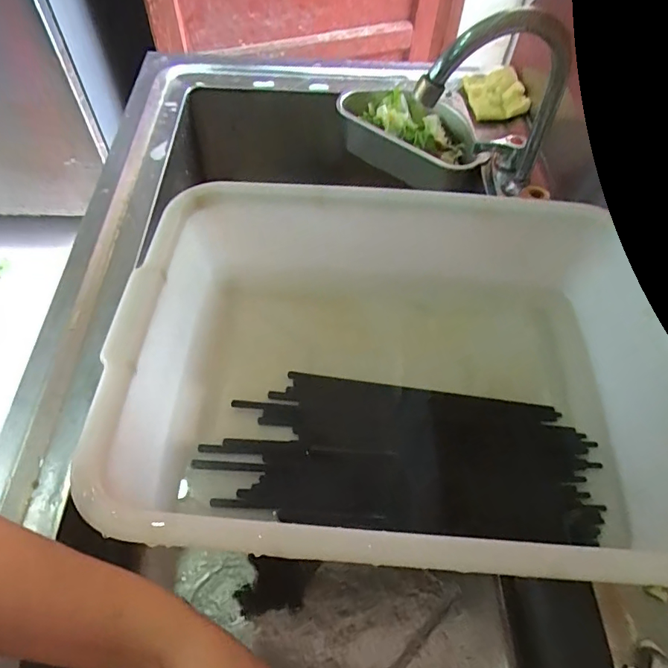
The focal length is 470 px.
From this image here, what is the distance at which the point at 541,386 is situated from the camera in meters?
0.426

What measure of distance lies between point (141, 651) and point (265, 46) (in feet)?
4.399

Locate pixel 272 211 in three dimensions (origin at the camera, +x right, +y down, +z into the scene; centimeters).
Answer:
(-5.6, -10.9, 42.5)

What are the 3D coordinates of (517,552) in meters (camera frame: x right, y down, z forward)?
(0.103, 0.123, 0.262)

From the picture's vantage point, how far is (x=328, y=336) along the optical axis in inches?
17.22

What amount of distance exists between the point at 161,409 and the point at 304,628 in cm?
28.8

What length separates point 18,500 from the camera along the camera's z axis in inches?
14.44

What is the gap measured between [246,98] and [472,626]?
76.5 cm

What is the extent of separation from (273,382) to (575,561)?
0.847 ft

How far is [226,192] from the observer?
0.417 meters

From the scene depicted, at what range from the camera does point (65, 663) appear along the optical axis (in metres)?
0.265

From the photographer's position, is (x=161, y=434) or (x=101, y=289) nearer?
(x=161, y=434)

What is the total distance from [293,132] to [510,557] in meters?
0.722

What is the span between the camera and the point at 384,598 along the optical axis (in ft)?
1.631

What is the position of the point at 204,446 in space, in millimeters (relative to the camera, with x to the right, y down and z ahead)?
(-106, 92, 382)

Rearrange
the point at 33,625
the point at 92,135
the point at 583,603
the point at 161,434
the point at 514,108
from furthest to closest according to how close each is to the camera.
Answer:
1. the point at 92,135
2. the point at 514,108
3. the point at 583,603
4. the point at 161,434
5. the point at 33,625

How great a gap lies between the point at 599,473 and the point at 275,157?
703 mm

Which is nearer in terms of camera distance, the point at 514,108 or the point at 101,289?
the point at 101,289

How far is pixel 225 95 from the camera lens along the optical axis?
0.722 m

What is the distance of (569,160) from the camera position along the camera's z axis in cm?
57.1

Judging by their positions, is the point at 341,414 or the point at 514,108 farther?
the point at 514,108

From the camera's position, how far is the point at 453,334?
0.442 meters

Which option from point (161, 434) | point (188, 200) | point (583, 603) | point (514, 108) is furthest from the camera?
point (514, 108)
